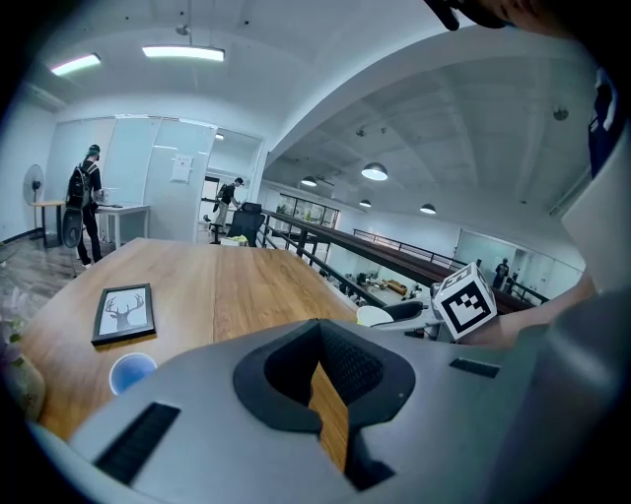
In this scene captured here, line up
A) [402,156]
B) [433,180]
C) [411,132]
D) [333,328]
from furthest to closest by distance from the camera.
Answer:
[433,180] → [402,156] → [411,132] → [333,328]

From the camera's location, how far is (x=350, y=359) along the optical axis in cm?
7.2

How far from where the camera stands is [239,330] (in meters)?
0.30

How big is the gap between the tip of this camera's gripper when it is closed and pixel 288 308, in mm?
369

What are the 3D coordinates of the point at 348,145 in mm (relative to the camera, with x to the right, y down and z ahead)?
(930, -2986, 3727)

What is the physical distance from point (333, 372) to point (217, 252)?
830 millimetres

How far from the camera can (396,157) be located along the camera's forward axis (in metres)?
3.57

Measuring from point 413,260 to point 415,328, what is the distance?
406mm

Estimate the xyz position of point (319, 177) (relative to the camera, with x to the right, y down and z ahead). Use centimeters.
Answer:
(15.7, -297.2, 586.2)

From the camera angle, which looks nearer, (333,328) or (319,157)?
(333,328)

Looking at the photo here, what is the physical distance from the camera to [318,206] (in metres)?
6.41

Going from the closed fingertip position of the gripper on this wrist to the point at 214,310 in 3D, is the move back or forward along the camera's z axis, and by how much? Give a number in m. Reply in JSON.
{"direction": "forward", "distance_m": 0.227}

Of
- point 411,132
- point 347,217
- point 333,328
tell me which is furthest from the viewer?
point 347,217

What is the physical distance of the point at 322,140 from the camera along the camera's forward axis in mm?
3787

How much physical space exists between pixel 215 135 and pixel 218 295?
334.5 centimetres

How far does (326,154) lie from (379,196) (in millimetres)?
2803

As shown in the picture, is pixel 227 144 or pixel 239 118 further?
pixel 227 144

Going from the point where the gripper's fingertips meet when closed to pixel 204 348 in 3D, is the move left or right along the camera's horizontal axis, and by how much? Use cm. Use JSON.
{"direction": "left", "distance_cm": 6.4}

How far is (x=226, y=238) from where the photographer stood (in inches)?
74.24

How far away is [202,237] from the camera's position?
297.0 cm

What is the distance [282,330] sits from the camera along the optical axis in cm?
8.6

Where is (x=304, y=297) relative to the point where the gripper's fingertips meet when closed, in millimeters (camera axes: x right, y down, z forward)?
(-52, 127, 416)

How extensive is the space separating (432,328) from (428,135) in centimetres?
410.2

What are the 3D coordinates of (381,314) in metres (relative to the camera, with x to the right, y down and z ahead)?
(0.134, 0.137, 0.278)

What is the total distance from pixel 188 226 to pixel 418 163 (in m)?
5.91

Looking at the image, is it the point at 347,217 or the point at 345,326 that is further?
the point at 347,217

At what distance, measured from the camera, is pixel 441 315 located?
157mm
